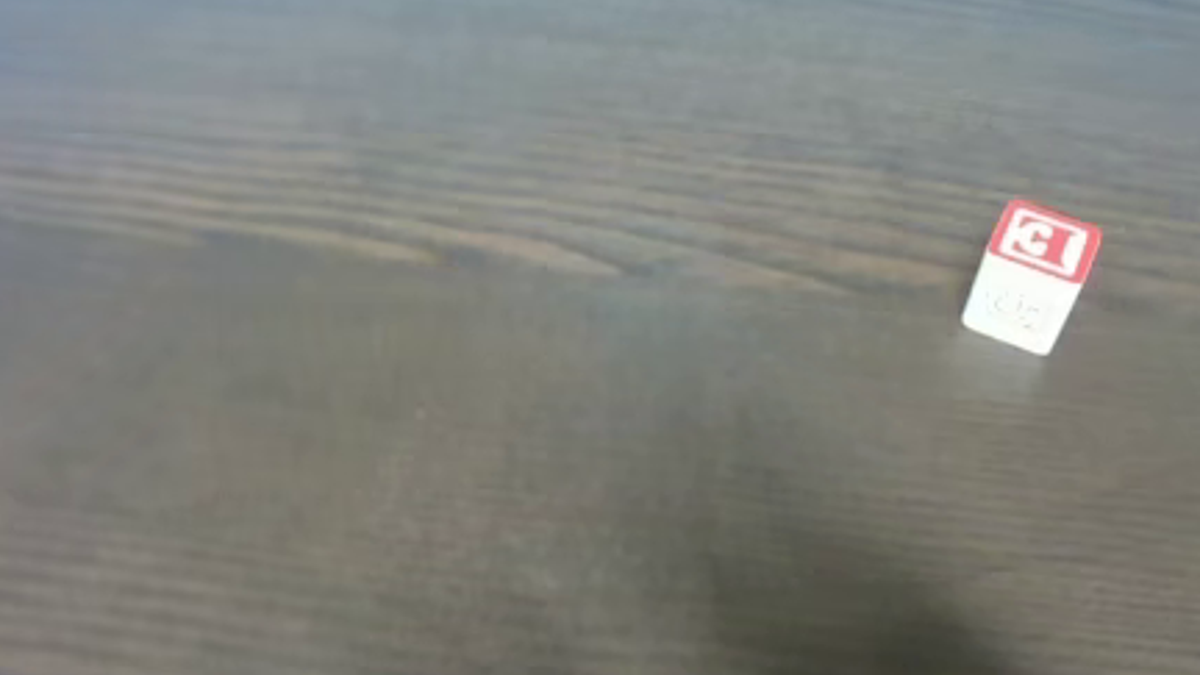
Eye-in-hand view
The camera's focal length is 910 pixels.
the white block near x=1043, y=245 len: 40 millimetres
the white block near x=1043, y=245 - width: 28 millimetres
